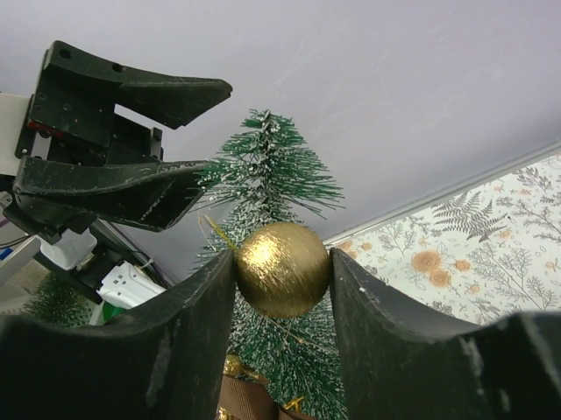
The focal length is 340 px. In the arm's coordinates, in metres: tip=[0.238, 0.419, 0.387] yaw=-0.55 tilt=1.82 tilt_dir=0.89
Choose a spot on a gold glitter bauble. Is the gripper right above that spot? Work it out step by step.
Gold glitter bauble: pixel (283, 258)
Spot straight below the gripper: (279, 258)
Gap right in the picture ≈ 0.005 m
Gap up in the picture ≈ -0.011 m
Picture right, in the arm's axes = (cos(yaw), sin(yaw)) = (cos(-0.55), sin(-0.55)) = (0.853, -0.523)
Picture up, in the arm's axes = (-sin(yaw), cos(yaw)) = (0.523, 0.853)
Move = gap right × picture right + gap up × picture up = 0.005 × (0.853, -0.523) + (-0.011) × (0.523, 0.853) = (-0.001, -0.012) m
New position = tip + move = (0.238, 0.419) + (-0.001, -0.012) = (0.237, 0.407) m
Distance to move = √((-0.001)² + (-0.012)²) = 0.012 m
Lined up (within 0.02 m)? 0.012 < 0.02, so yes
